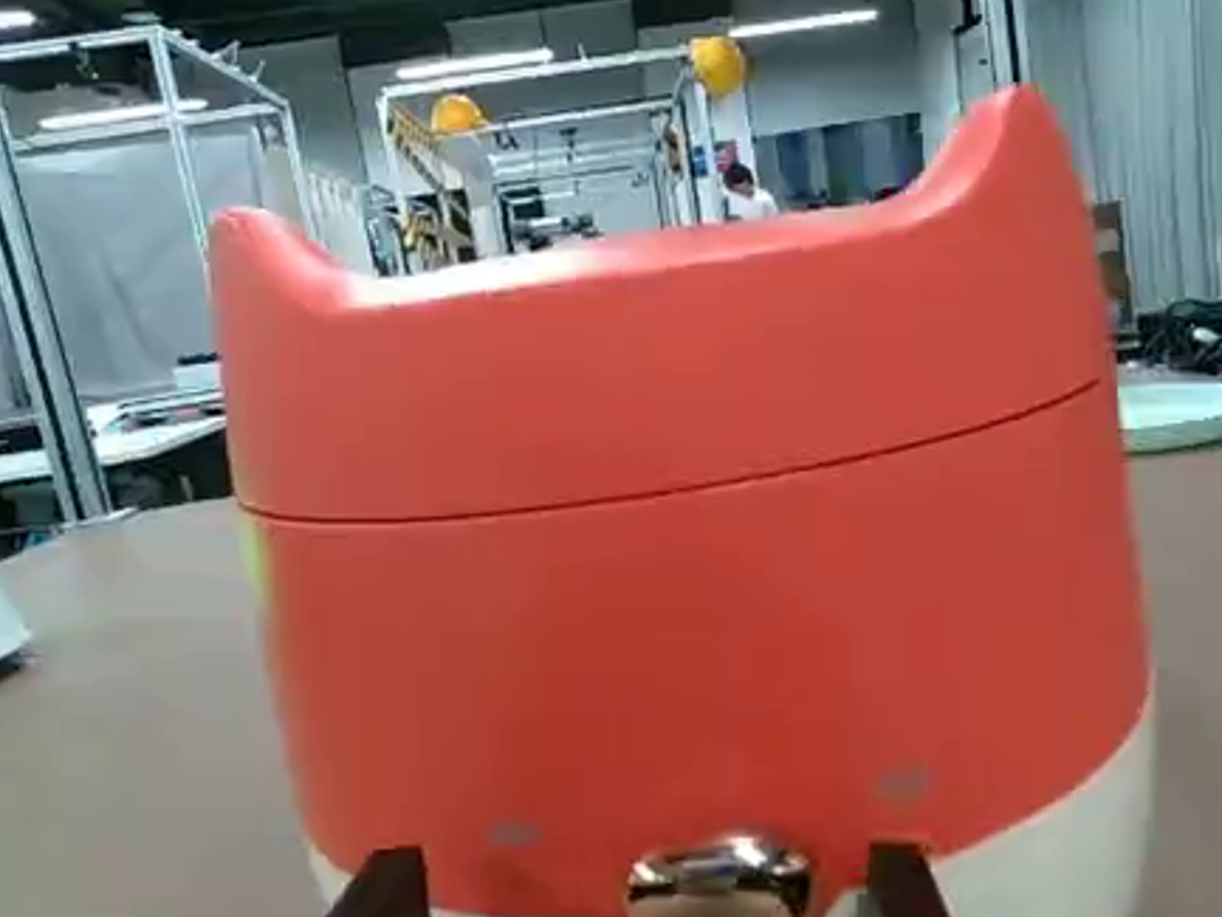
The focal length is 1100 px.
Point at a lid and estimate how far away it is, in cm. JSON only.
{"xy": [715, 354], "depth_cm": 14.1}
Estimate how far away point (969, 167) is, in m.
0.155
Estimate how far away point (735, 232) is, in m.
0.146
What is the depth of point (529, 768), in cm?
15.4
